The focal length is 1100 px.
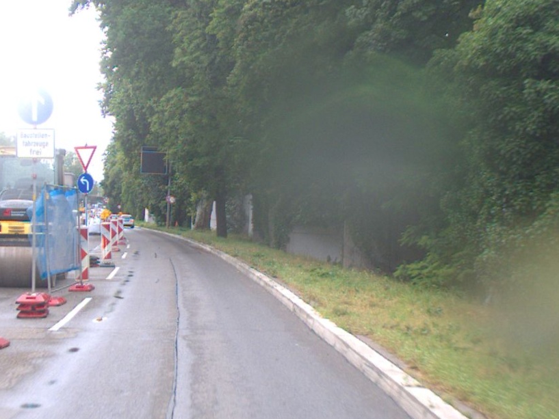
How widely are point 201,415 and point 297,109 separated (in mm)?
25973

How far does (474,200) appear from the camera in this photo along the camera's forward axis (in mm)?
18832

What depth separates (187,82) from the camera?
66.6m

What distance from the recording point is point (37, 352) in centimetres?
1202

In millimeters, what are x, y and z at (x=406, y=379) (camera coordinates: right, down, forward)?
(1084, 1381, 9497)

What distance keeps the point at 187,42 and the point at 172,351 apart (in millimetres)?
46232

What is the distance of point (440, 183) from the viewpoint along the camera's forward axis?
22266 millimetres

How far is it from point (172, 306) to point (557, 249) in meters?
6.16

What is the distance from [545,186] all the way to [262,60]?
25.2 metres

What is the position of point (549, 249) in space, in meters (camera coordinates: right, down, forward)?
(4.03, 0.58, 16.69)

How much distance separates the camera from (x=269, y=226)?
53937mm

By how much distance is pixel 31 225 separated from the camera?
75.1 feet

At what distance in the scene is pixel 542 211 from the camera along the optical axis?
16.9 m

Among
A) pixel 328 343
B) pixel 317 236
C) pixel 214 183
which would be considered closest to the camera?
pixel 328 343

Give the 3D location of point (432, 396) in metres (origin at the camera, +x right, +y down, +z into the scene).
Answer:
(1.19, 1.39, 8.64)

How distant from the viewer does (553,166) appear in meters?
15.9

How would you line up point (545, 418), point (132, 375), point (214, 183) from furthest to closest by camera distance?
1. point (214, 183)
2. point (132, 375)
3. point (545, 418)

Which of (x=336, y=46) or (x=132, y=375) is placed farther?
(x=336, y=46)

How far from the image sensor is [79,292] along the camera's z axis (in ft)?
69.0

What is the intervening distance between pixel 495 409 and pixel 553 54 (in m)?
8.53

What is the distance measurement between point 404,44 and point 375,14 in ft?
5.41

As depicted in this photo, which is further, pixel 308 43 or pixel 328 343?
pixel 308 43

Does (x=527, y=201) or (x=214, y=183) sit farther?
(x=214, y=183)
